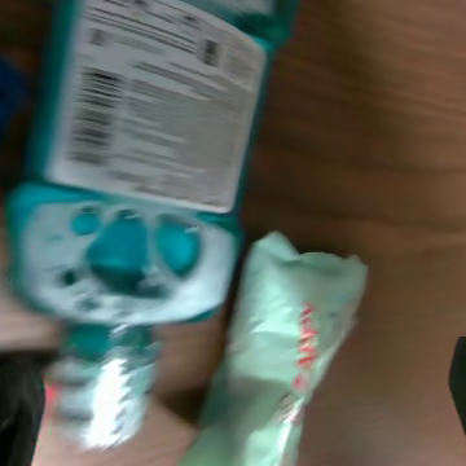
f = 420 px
So if I just push forward from here, do I pass within 20 mm of the pale green packet seen at (290, 342)? Answer: No.
Sideways distance, fingertips to the teal package seen at (123, 253) in mm? Answer: Left by 32 mm.
How far forward, along the gripper's axis, is the pale green packet seen at (290, 342) from the tips of the jaws in mm? Answer: Approx. 53 mm.
vertical distance from gripper axis to the teal package seen at (123, 253) (end-effector frame) in mm? Answer: Up by 15 mm.
